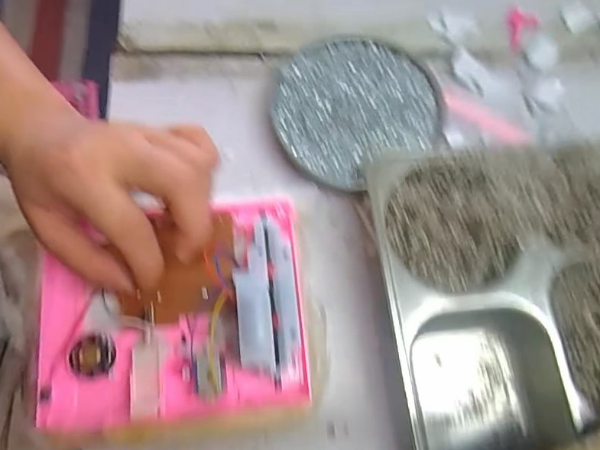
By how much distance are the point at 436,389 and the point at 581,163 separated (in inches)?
7.43

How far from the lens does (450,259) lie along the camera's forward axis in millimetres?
301

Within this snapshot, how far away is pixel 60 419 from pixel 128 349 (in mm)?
53

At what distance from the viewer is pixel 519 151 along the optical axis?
1.076ft

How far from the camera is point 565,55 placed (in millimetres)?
411

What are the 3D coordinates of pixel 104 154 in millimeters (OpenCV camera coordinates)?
(-97, -35, 207)

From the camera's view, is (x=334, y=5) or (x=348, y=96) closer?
(x=348, y=96)

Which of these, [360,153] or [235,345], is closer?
[235,345]

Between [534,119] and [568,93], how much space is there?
0.039 metres

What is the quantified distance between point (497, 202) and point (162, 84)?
0.918 feet

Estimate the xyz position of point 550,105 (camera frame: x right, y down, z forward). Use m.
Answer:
(0.215, -0.102, 0.395)

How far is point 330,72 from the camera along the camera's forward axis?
14.35 inches

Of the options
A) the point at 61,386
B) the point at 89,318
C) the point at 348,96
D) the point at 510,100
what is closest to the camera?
the point at 61,386

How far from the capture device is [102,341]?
0.256 m

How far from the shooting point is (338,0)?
40.8 centimetres

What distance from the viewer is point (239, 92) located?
37.9 centimetres

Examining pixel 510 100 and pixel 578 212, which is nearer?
pixel 578 212

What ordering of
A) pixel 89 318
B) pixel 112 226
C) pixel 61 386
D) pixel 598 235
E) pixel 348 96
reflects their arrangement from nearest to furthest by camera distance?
pixel 112 226 → pixel 61 386 → pixel 89 318 → pixel 598 235 → pixel 348 96

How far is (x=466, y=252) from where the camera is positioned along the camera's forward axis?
301 millimetres

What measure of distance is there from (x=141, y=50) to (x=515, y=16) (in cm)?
33.2

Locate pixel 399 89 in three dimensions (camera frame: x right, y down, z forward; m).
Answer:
(0.079, -0.109, 0.362)

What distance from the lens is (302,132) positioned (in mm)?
350

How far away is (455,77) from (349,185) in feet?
0.503
